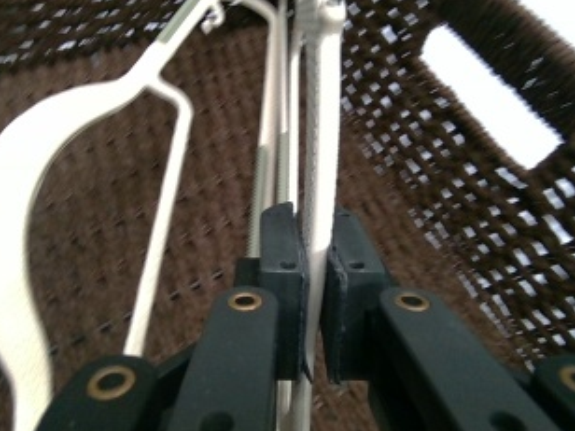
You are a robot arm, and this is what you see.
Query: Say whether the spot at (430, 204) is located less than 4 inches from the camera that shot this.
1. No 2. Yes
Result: 1
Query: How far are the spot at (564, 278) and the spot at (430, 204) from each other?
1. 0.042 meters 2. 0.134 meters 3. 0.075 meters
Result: 3
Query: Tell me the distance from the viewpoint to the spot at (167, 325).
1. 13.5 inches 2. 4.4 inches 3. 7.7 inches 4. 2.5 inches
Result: 3
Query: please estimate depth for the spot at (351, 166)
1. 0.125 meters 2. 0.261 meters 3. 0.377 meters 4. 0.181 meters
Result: 2
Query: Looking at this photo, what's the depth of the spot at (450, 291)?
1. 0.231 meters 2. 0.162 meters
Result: 1
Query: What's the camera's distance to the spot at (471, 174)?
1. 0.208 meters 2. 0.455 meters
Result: 1
